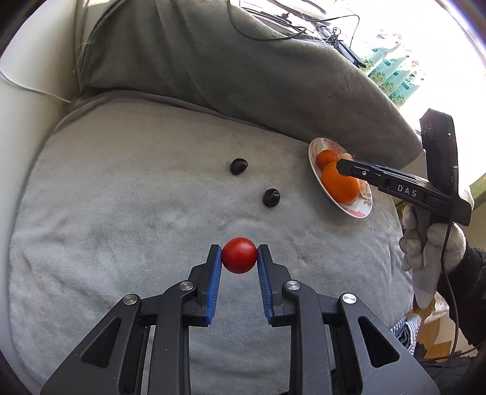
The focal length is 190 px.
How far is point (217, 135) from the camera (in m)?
0.278
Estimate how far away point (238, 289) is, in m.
0.185
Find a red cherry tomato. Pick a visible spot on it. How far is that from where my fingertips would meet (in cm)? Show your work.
Where the fingertips would meet: at (239, 250), depth ≈ 13.1 cm
Red cherry tomato: at (238, 255), depth ≈ 10.8 cm
Forward = object depth − fingertip depth = 10.8 − 13.1 = -2.3 cm
Right of the fingertips ≈ 0.0 cm
Down from the fingertips ≈ -0.2 cm
Straight-line distance = √(forward² + right² + down²) = √((-2.3)² + 0.0² + (-0.2)²) = 2.3 cm
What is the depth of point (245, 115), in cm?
30.6
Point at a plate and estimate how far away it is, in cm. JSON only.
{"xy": [360, 207], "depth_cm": 30.5}
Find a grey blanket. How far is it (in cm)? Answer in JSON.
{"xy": [132, 190], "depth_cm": 19.3}
